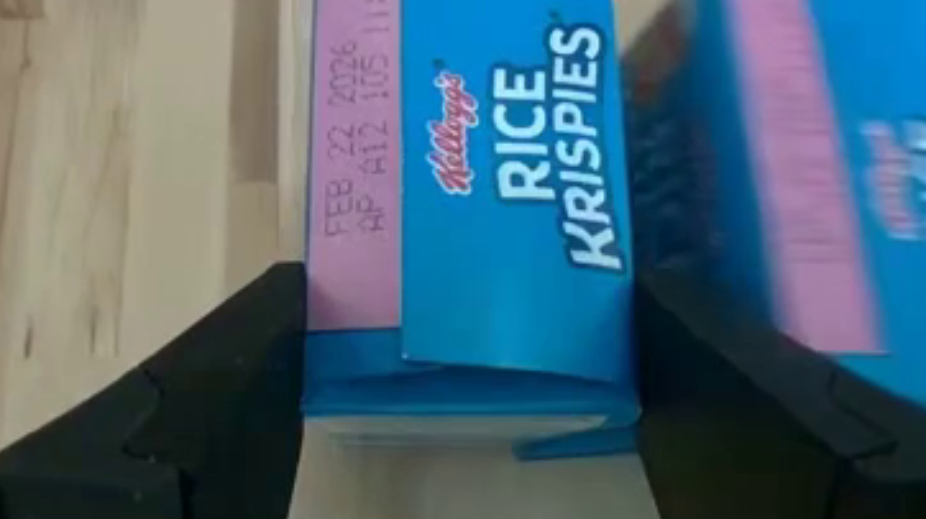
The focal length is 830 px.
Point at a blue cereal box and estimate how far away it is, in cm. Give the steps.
Pixel: (471, 221)
Endpoints: (308, 187), (625, 187)
Apparent size = 625 - 308 = 317 px
Actual size ≈ 4.0 cm
Distance from the camera = focal length · actual size / apparent size = 830 · 4.0 / 317 = 10.5 cm
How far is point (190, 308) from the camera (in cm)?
36.1
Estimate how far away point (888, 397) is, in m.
0.069
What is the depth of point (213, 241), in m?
0.372
